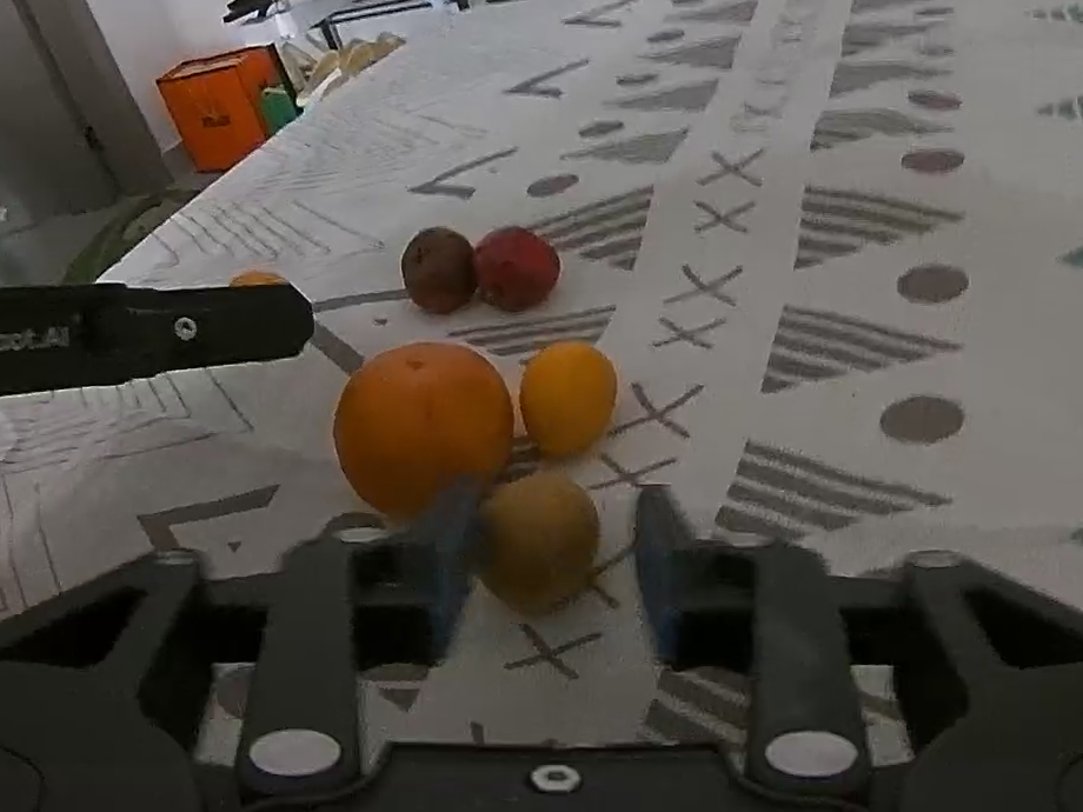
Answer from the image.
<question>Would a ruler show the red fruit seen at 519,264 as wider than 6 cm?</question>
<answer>No.</answer>
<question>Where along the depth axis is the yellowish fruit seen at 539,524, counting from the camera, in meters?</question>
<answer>0.135 m.</answer>
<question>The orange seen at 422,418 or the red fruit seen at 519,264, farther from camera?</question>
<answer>The red fruit.</answer>
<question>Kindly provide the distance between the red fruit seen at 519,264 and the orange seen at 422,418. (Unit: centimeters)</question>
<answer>7.5 cm.</answer>
